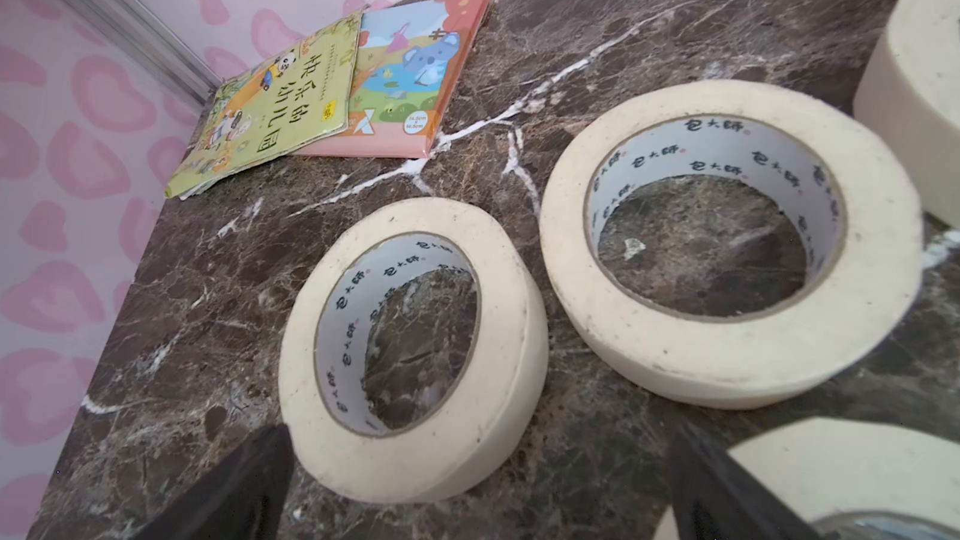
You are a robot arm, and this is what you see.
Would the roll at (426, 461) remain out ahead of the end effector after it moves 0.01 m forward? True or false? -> true
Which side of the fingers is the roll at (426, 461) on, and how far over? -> 0.017 m left
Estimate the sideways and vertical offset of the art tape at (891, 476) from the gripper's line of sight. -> 0.100 m right and 0.008 m down
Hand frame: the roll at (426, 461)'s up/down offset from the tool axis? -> 0.042 m down
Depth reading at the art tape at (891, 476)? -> roughly 0.097 m
